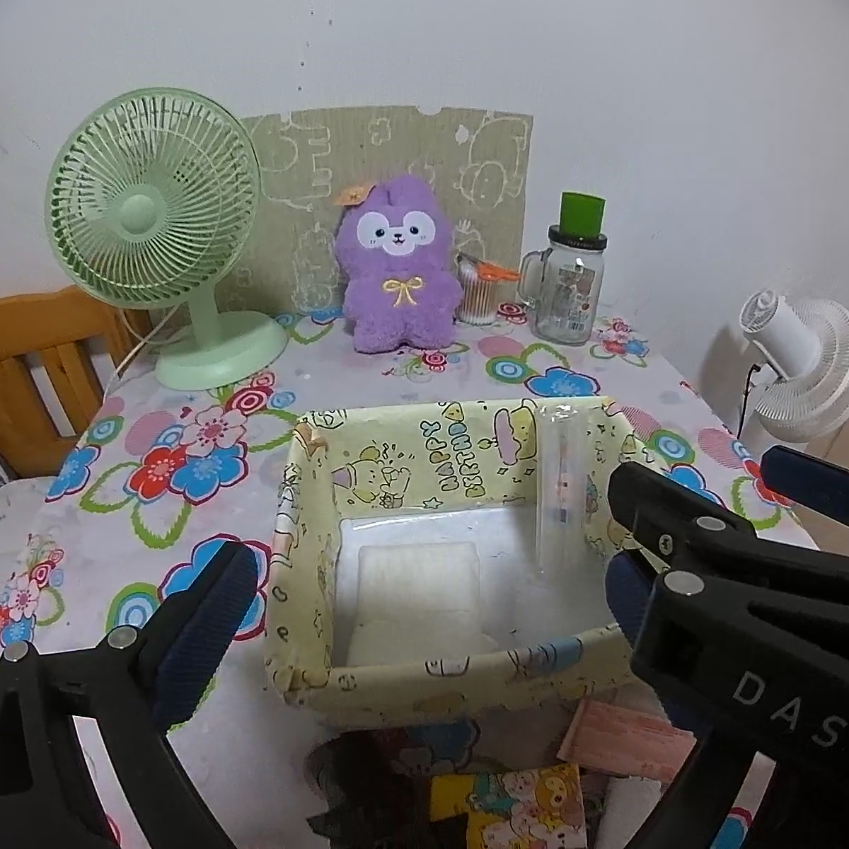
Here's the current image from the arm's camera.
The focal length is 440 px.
(1) Tap the white fan at pixel (800, 368) on its side farthest from the green desk fan at pixel (154, 226). Does it scoot right or left as the camera sees it? Return JSON.
Solution: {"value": "left"}
(2) If this shot were displayed mirrored, like a selfie preview, is the purple plush toy at pixel (399, 269) on the right or left of the white fan at pixel (800, 368)? Return JSON.
Solution: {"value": "right"}
(3) Pulled directly away from the camera, would the purple plush toy at pixel (399, 269) lead the way ahead of the white folded pack at pixel (418, 586)? Return JSON.
Solution: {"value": "yes"}
(4) From the camera's view, which side of the green desk fan at pixel (154, 226) should I push, right or left, to slide it away from the white folded pack at pixel (418, 586)? Return JSON.
Solution: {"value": "right"}
